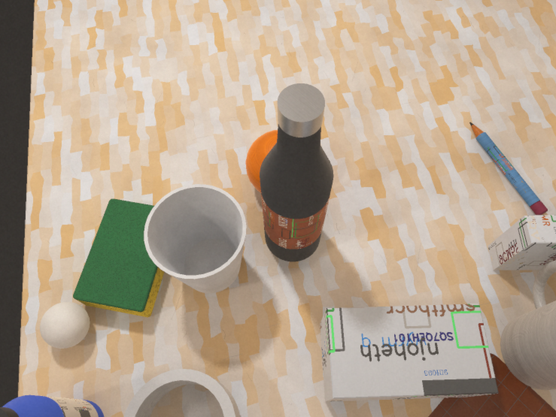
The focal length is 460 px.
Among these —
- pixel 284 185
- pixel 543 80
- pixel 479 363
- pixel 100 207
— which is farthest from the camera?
pixel 543 80

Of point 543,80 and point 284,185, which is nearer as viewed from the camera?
point 284,185

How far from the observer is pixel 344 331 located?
38.2 centimetres

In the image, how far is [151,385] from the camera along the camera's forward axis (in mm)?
389

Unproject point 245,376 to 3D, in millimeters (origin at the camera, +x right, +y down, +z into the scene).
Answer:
(-31, 159, 437)

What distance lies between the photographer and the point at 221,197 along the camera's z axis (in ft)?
1.353

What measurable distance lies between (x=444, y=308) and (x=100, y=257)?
32.5 centimetres

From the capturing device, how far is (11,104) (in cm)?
133.3

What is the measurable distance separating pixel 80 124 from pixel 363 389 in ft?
1.440

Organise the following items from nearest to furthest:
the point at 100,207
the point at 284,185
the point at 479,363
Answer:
1. the point at 284,185
2. the point at 479,363
3. the point at 100,207

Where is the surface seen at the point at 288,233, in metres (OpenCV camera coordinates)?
(0.009, 0.022, 0.409)

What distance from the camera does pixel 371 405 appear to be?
1.396ft

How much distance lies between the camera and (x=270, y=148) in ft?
1.515

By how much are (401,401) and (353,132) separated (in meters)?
0.299

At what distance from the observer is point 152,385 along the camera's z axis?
0.389m

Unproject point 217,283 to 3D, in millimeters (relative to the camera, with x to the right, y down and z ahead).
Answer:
(-56, 69, 421)

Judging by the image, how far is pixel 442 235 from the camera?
494 millimetres

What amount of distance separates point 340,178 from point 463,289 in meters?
0.176

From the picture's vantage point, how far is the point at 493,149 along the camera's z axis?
20.67 inches

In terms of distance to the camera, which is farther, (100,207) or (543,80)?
(543,80)

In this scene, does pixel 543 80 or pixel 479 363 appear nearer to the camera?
pixel 479 363

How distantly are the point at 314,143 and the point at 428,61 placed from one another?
1.201 feet

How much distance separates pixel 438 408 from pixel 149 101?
0.467 metres
